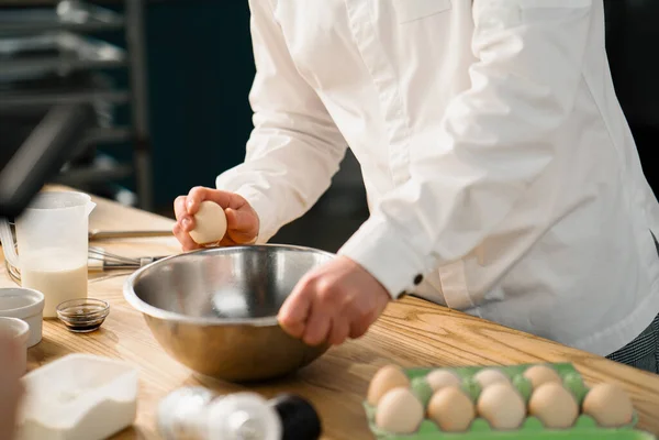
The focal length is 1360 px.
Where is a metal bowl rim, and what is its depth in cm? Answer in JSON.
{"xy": [204, 320], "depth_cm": 142.2}
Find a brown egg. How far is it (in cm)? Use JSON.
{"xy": [554, 406], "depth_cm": 133.2}
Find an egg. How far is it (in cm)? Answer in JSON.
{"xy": [609, 406], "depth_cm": 133.6}
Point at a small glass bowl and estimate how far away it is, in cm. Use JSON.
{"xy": [82, 314], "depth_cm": 166.1}
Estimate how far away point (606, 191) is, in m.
1.731
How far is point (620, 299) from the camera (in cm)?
176.7
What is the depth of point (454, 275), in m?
1.757
